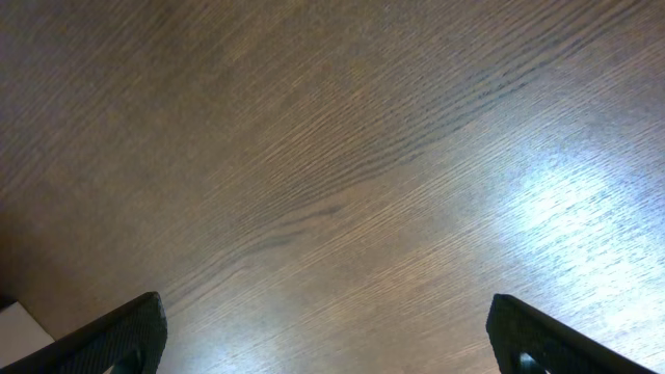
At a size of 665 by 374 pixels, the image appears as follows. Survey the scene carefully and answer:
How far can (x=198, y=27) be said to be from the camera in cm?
23.2

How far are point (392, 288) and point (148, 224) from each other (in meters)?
0.220

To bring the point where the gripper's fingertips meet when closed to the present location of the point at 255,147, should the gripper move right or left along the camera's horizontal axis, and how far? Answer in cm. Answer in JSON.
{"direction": "left", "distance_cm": 5.7}

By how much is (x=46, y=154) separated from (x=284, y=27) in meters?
0.224

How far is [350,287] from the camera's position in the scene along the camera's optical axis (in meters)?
0.297

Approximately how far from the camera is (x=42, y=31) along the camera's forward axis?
24.2 centimetres

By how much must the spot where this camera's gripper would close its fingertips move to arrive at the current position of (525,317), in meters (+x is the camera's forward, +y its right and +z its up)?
(-0.016, 0.046, 0.004)

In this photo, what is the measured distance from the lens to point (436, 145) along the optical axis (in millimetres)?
248

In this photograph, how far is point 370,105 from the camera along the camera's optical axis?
0.242 m

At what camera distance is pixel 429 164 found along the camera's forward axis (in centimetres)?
25.3

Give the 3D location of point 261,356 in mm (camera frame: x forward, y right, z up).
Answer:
(334, -68, -171)

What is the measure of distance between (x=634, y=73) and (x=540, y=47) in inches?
2.53

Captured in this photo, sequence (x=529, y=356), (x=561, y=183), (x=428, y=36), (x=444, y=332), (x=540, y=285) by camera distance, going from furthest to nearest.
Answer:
(x=444, y=332), (x=540, y=285), (x=561, y=183), (x=428, y=36), (x=529, y=356)

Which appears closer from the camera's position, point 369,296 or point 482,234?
point 482,234

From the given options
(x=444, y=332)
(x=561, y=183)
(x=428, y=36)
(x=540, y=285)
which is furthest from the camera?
(x=444, y=332)

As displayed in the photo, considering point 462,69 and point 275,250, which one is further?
point 275,250

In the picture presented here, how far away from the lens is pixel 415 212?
268 mm

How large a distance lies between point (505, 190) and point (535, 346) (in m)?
0.204

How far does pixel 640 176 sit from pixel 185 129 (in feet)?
1.115

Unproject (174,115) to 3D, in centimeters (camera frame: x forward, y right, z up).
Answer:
(25.6, -11.8, 5.3)

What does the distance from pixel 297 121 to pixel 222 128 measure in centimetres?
5.8

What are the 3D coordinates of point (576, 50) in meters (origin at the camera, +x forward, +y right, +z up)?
(0.219, 0.162, 0.089)

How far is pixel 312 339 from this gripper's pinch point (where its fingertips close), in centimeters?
25.3

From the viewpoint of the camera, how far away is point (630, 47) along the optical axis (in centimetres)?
21.6

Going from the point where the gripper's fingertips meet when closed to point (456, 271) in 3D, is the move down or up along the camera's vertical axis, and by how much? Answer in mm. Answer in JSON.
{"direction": "down", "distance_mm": 38}

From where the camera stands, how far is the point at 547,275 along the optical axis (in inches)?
10.94
